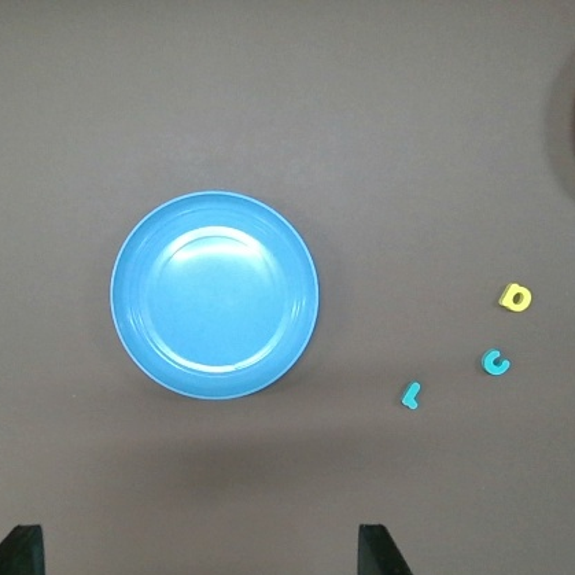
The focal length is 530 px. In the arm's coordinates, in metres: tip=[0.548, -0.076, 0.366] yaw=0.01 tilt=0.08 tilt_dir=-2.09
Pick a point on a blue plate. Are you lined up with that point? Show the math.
Blue plate: pixel (214, 277)
Going straight down, the gripper lands at: (240, 340)
Error right in the picture ~ -0.024 m
Error up in the picture ~ 0.062 m
Picture right, in the arm's axes = (cos(yaw), sin(yaw)) = (cos(0.01), sin(0.01)) = (1.000, 0.010)
Picture up, in the arm's axes = (-sin(yaw), cos(yaw)) = (-0.010, 1.000)
Move = error right * picture right + error up * picture up = -0.024 * (1.000, 0.010) + 0.062 * (-0.010, 1.000) = (-0.025, 0.062) m
Target = tip + move = (0.548, -0.076) + (-0.025, 0.062) = (0.523, -0.014) m
Length of the move = sqrt((-0.025)**2 + 0.062**2) = 0.067 m
Lined up (within 0.02 m)? 0.067 >= 0.02, so no
